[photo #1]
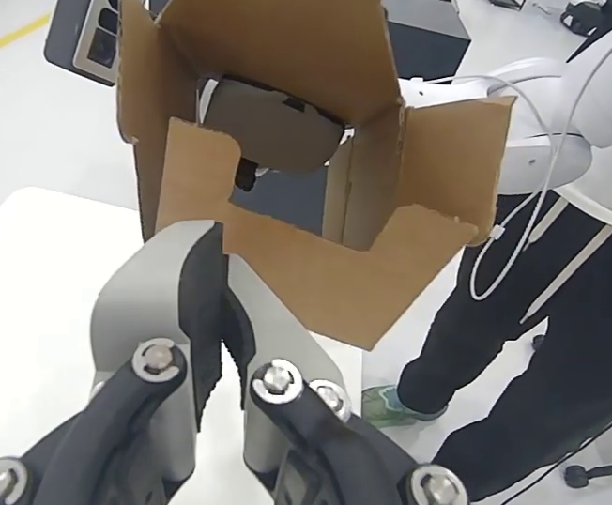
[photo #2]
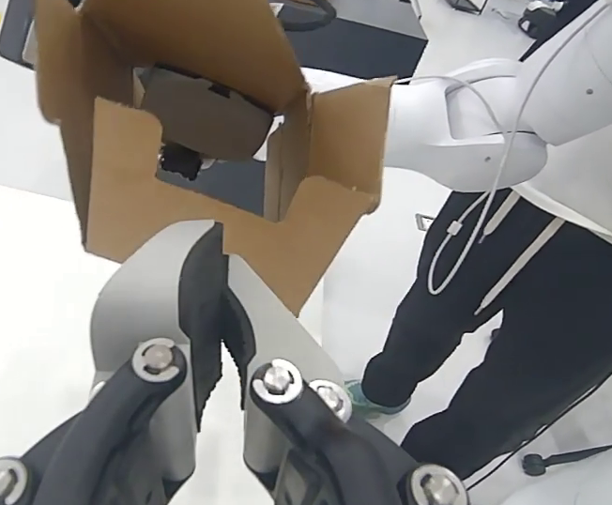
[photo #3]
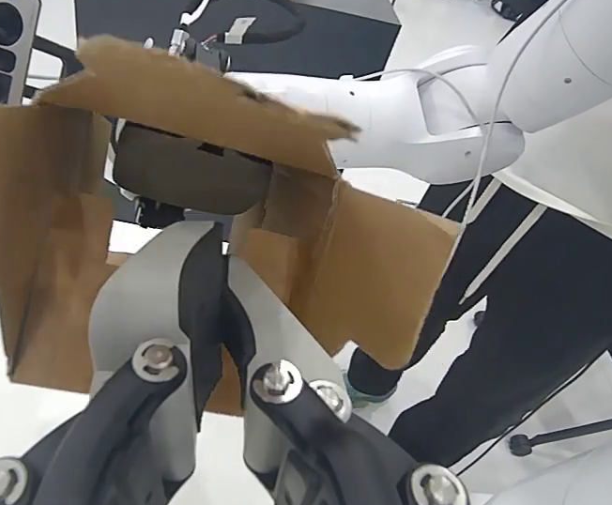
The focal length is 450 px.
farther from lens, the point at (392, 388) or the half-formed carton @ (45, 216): the point at (392, 388)
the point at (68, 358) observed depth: 123mm
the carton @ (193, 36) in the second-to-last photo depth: 146mm
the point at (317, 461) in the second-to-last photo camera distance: 77mm
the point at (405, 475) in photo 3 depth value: 78mm
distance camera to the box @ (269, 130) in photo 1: 189mm
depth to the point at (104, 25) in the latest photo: 987mm
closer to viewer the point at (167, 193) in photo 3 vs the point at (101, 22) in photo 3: the point at (167, 193) in photo 3
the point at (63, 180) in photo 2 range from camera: 1723mm
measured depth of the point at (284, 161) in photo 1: 203mm
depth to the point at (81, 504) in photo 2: 58mm
